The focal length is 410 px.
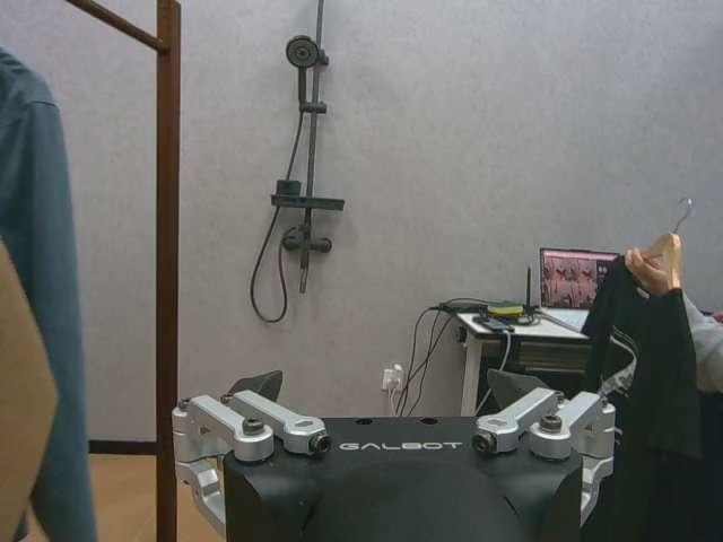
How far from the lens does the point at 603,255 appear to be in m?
1.604

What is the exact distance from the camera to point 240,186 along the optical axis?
1.657m

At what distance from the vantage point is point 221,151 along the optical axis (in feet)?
5.378

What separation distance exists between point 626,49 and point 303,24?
1.337m

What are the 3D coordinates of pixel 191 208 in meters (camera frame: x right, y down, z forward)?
(-0.660, -0.244, 1.656)

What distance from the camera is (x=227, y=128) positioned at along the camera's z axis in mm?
1631

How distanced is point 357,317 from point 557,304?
0.783 metres

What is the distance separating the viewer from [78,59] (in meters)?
1.573

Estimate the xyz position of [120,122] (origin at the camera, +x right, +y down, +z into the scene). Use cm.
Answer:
(-92.9, -58.1, 160.7)

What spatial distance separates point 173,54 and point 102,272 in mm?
1074

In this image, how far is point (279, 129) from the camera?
1642 millimetres

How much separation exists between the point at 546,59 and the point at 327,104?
923mm

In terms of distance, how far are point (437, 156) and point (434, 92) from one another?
0.259m

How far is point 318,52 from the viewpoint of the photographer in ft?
4.771

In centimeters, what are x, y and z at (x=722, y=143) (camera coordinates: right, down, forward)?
(158.5, -53.8, 174.8)

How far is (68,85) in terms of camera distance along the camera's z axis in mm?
1582

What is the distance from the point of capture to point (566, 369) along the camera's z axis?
1.333 m

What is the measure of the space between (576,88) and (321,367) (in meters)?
1.589
